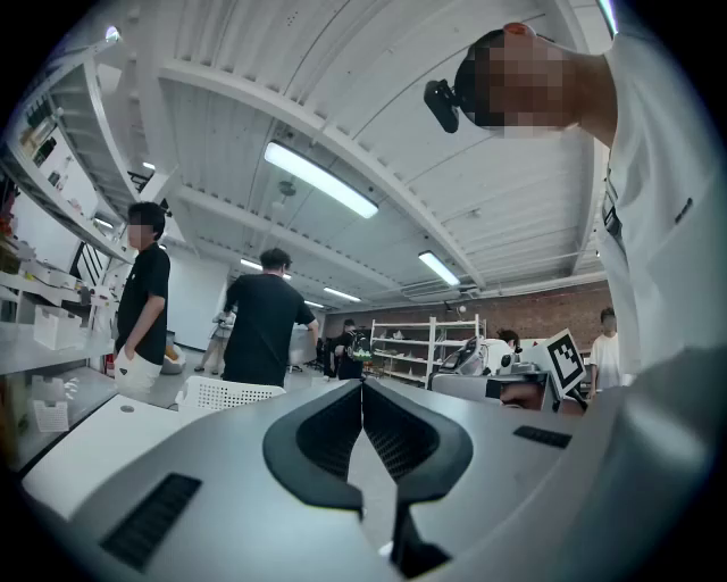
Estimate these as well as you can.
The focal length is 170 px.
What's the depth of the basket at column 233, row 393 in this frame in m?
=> I'd estimate 0.53m.
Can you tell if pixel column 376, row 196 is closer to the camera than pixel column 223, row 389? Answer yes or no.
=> No
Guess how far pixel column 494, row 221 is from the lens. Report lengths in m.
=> Somewhere near 1.98m.
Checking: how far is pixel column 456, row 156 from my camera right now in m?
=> 1.32m or so.
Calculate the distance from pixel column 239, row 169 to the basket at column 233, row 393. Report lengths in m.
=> It comes to 2.60m.
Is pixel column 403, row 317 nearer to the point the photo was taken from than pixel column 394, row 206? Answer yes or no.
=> No
